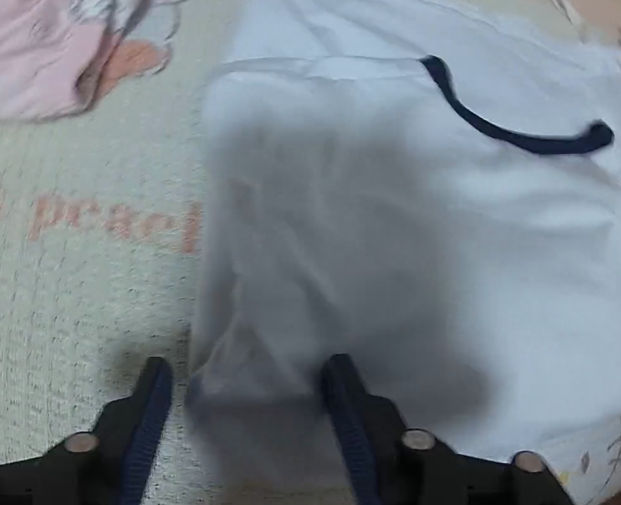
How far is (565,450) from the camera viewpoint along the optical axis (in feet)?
0.492

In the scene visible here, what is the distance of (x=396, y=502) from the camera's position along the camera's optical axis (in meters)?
0.068

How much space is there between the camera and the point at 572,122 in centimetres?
22.3

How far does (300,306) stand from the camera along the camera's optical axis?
0.458ft

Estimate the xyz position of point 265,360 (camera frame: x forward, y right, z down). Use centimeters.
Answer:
(13.2, -1.5, 3.7)

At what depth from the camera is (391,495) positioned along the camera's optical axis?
0.070 meters

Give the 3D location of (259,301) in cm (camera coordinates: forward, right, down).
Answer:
(13.7, -1.8, 1.7)

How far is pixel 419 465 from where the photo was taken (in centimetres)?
7.5

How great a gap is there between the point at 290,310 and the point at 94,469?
0.086 meters

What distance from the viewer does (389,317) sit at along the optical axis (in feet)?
0.475

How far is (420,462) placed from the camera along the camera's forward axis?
75mm

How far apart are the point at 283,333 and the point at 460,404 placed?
7.6cm

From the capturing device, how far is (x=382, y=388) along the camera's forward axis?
13.8 centimetres

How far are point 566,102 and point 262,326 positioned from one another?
10.40 inches

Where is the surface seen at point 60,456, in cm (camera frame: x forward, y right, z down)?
(6.4, -5.2, 4.4)
